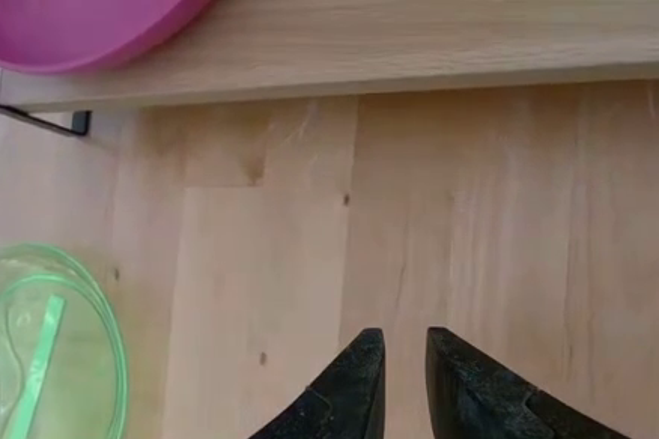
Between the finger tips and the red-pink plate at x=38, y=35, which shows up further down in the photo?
the finger tips
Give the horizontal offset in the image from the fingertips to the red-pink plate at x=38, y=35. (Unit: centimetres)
left 15.4 cm
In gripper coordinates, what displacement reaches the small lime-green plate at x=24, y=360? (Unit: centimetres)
left 20.8 cm / down 8.9 cm / forward 15.1 cm
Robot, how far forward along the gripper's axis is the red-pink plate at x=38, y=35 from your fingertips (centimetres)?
roughly 13.9 cm
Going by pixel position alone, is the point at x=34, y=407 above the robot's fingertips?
no
